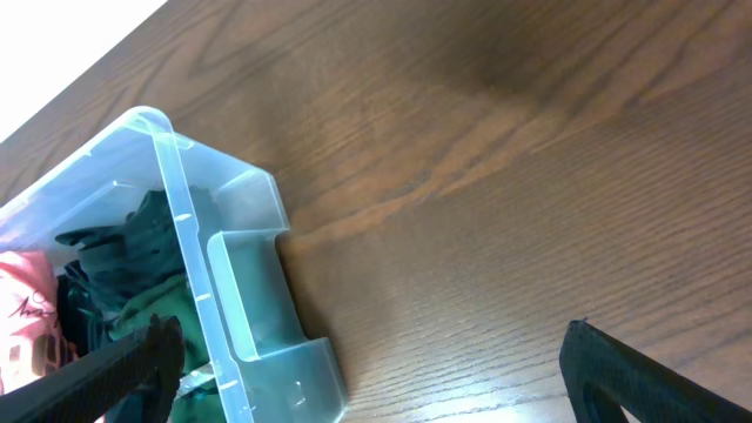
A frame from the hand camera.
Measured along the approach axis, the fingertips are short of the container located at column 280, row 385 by 10.0 cm.
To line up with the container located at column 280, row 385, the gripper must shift left.
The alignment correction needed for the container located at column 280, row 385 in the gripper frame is 5.9 cm left and 13.0 cm down.
